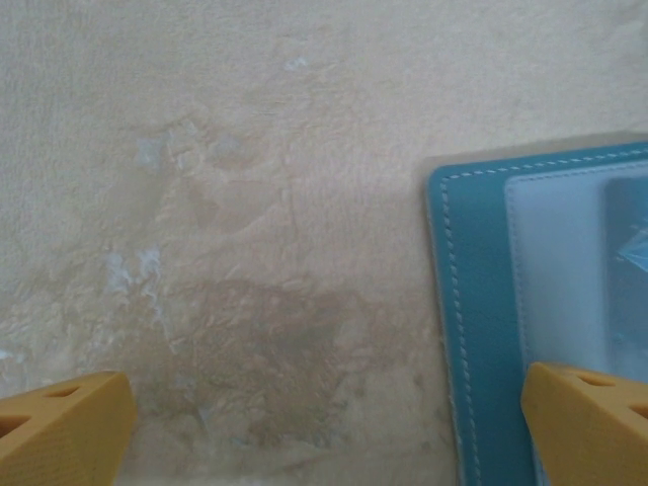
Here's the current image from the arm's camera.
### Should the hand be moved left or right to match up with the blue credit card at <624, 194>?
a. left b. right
b. right

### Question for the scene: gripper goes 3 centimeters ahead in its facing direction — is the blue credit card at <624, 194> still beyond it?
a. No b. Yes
a. No

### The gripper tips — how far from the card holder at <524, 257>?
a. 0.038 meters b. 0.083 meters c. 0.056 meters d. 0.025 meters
c. 0.056 meters

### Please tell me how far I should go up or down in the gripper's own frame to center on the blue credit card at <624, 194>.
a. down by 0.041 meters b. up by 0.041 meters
b. up by 0.041 meters

